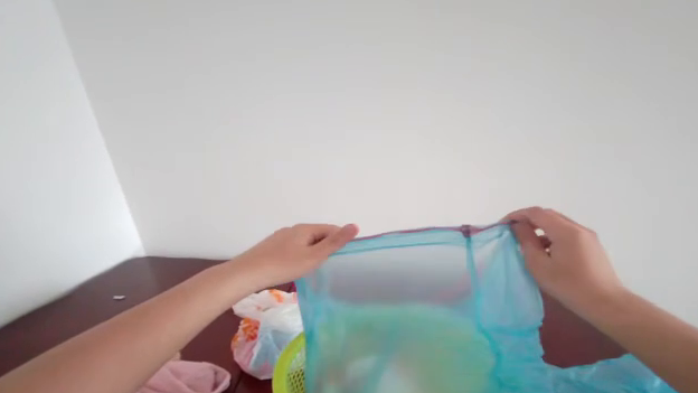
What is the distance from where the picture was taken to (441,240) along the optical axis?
15.63 inches

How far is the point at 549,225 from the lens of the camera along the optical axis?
13.34 inches

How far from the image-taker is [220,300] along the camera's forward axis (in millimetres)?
327

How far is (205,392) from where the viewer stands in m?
0.468

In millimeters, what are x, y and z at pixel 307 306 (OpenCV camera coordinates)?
(-51, 175, 396)

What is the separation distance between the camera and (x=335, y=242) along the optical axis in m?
0.379

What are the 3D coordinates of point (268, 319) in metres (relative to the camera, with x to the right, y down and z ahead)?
(-0.146, 0.293, 0.588)

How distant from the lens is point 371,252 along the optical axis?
409mm

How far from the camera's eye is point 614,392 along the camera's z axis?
462 mm

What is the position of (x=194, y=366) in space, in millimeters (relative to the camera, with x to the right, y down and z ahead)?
(-252, 364, 516)

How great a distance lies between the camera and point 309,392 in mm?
352

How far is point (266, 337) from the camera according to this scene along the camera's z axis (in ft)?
1.791
